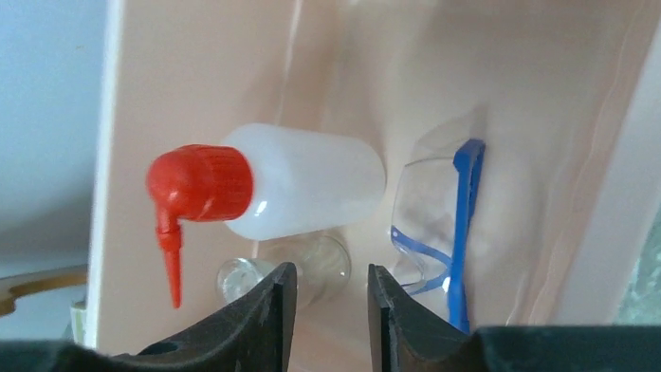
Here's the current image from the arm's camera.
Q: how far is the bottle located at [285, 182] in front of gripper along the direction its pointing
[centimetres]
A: 5.7 cm
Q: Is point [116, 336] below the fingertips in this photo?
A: yes
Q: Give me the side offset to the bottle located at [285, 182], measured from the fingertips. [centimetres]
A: left: 2.3 cm
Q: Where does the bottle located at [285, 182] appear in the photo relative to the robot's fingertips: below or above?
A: above
